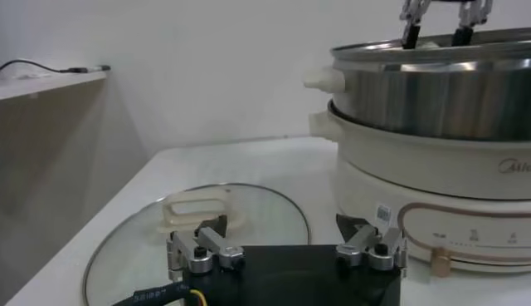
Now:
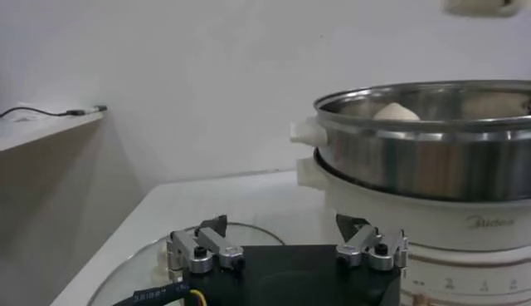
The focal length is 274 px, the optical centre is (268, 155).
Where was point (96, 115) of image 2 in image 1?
[99, 74]
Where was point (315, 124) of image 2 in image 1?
[332, 69]
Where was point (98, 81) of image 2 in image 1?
[100, 38]
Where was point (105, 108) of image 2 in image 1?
[109, 68]
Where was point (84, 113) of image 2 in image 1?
[86, 71]
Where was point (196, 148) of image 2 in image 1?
[202, 111]
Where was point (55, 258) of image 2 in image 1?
[63, 221]
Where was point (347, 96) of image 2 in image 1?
[363, 48]
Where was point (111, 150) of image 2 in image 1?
[116, 112]
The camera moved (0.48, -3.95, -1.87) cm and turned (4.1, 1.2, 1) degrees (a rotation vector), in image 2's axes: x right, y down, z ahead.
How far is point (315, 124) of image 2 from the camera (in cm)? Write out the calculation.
Match in image 1: (332, 69)
Lens distortion: small
With the camera's turn undone = (332, 69) rotated by (-4.1, -1.2, -1) degrees = (323, 89)
Disparity in y = 89 - 124 = -35 px
Pixels from centre = 89 - 155 = -66 px
Depth = (focal length · move down - pixels from centre · move ahead) / disparity = (274 · (-3.95) - (-66) · (-1.87)) / (-35) = (-1082.3 - 123.42) / (-35) = -1205.72 / (-35) = 34.4 cm
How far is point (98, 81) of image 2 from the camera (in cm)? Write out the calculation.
Match in image 1: (100, 38)
Lens distortion: small
With the camera's turn undone = (100, 38) rotated by (-4.1, -1.2, -1) degrees = (95, 62)
Disparity in y = 62 - 81 = -19 px
Pixels from centre = 62 - 155 = -93 px
Depth = (focal length · move down - pixels from centre · move ahead) / disparity = (274 · (-3.95) - (-93) · (-1.87)) / (-19) = (-1082.3 - 173.91) / (-19) = -1256.21 / (-19) = 66.1 cm
